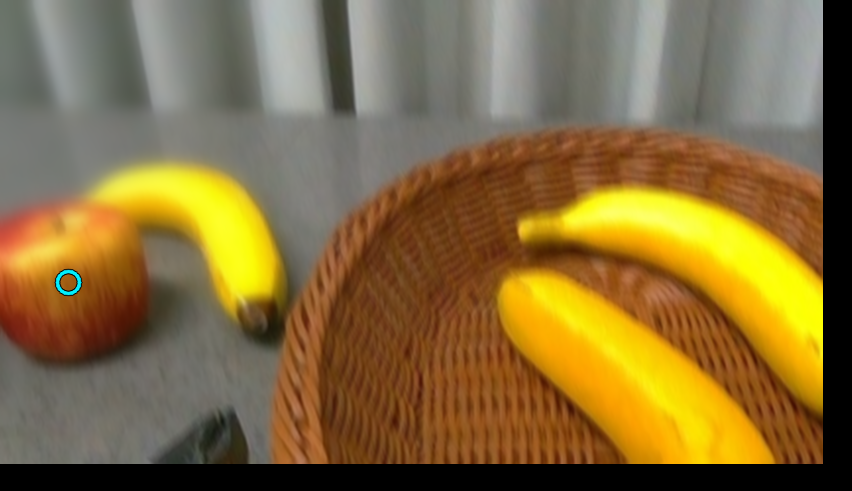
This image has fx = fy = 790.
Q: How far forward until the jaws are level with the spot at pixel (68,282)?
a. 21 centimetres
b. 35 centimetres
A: a
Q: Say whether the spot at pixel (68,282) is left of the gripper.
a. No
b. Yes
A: b
